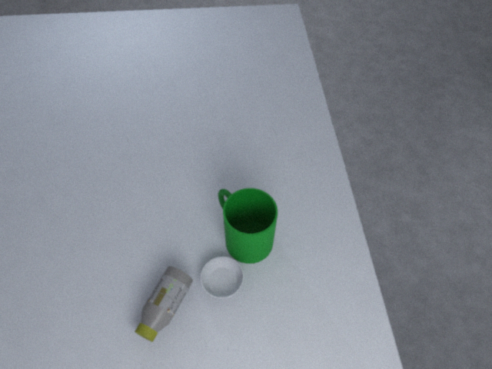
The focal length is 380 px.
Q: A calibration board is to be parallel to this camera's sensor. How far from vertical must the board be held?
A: Roughly 56 deg.
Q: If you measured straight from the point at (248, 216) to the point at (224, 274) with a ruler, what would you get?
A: Roughly 10.6 centimetres.
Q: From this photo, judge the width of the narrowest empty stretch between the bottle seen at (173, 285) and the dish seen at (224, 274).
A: Roughly 1.1 centimetres.
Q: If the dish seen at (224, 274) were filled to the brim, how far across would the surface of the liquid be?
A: Roughly 6.4 centimetres.
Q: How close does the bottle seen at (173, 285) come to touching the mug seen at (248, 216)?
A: Roughly 7.5 centimetres.
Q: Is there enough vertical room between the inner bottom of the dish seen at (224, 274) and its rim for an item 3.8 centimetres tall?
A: No.
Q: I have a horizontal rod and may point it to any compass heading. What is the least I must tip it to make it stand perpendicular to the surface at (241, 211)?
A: Roughly 0 deg.
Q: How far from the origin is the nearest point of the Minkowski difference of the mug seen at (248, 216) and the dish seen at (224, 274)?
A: Roughly 0.8 centimetres.
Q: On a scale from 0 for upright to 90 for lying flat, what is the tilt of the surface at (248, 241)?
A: Roughly 0 deg.
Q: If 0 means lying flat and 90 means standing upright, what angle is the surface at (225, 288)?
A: Roughly 0 deg.
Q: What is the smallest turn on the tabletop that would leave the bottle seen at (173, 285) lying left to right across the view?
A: Roughly 65 deg.
